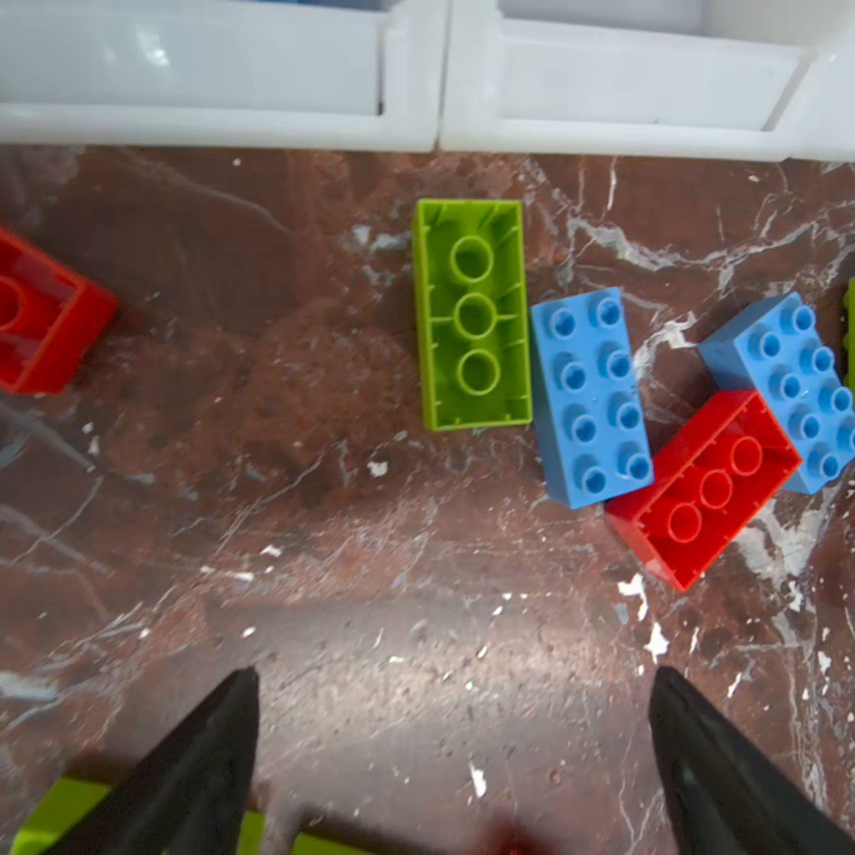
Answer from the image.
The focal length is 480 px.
gripper to the red cube lego near (x=728, y=461): go left or go right?
A) left B) right
B)
how far left or right do the fingers have to go to be in line with the blue lego near (x=586, y=399)
A) 0.046 metres to the left B) 0.046 metres to the right
B)
Need the vertical delta between the gripper's pointing axis and the green lego near (x=467, y=236) in gripper coordinates.
A) 0.071 metres down B) 0.071 metres up
B)
What's the remaining forward stroke to the green lego near (x=467, y=236)?
A) 0.054 metres B) 0.092 metres
B)
